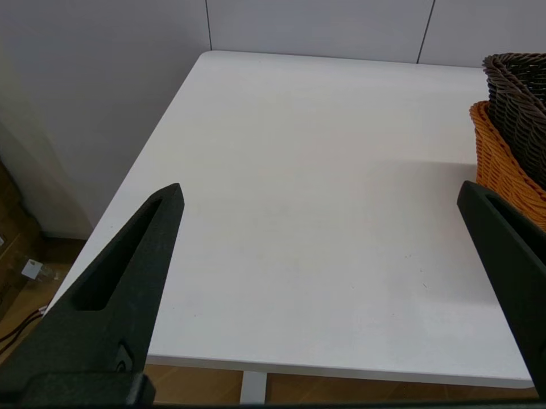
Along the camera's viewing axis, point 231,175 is 0.44 m out.
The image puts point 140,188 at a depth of 0.42 m.
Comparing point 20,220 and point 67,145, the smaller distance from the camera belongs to point 67,145.
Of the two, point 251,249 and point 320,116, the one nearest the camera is point 251,249.
